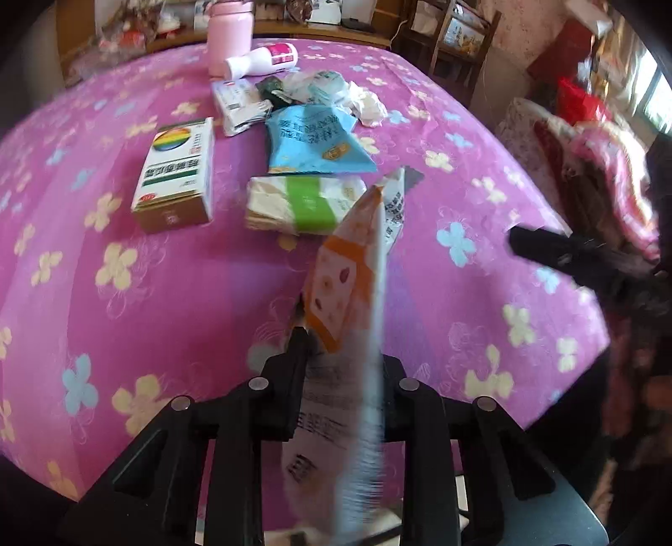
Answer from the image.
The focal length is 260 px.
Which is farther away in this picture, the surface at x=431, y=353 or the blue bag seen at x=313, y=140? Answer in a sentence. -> Comparing how far the surface at x=431, y=353 and the blue bag seen at x=313, y=140 are from the camera, the farther is the blue bag seen at x=313, y=140.
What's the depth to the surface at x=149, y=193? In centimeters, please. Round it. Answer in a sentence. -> The distance between the lens and the surface at x=149, y=193 is 13 cm.
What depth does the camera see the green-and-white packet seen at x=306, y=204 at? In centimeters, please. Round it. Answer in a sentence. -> The depth of the green-and-white packet seen at x=306, y=204 is 15 cm.
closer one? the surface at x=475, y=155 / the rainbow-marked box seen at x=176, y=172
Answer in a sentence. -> The nearer to the camera, of the surface at x=475, y=155 and the rainbow-marked box seen at x=176, y=172, is the rainbow-marked box seen at x=176, y=172.
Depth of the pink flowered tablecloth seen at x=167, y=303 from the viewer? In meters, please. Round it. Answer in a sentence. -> The estimated depth of the pink flowered tablecloth seen at x=167, y=303 from the camera is 0.12 m.
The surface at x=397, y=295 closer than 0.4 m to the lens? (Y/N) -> Y
